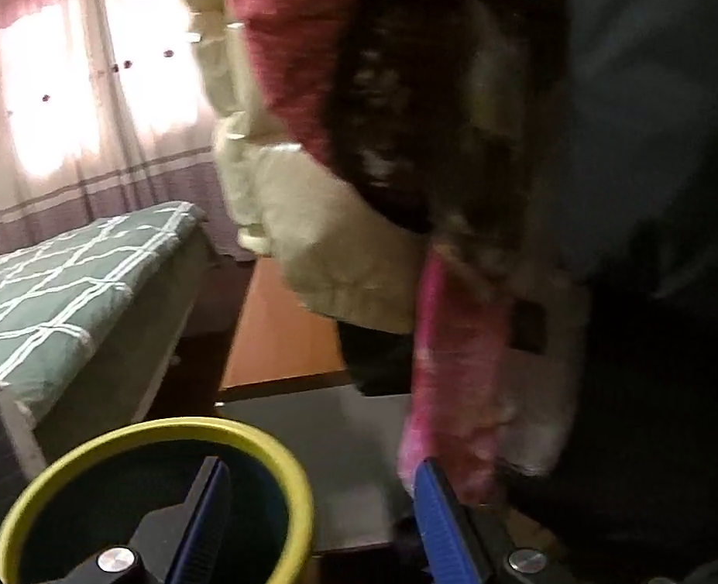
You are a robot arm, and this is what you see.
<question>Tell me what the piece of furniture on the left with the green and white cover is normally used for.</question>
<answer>It is a bed, normally used for sleeping.</answer>
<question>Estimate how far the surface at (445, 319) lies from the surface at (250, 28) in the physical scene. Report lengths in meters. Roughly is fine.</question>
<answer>0.16 m</answer>
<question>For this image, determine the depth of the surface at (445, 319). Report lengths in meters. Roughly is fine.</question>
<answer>0.20 m</answer>
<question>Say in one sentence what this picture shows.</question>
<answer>The picture shows a gripper's view of a bedroom with hanging clothes or fabric, a bed and a round container with a yellow rim.</answer>
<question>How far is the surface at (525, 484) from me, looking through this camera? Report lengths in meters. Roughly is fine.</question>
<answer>0.23 m</answer>
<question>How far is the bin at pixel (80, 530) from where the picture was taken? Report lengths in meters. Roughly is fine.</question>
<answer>0.30 m</answer>
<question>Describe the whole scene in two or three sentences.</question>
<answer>A bedroom is seen from a low angle, with a bed under a green cover with white lines on the left and bright, curtained windows behind it. Clothes or fabric, including a cream puffy item and pink and dark pieces, hang in the middle and on the right. In the foreground, two dark gripper fingers reach in beside a round, dark container with a yellow rim.</answer>
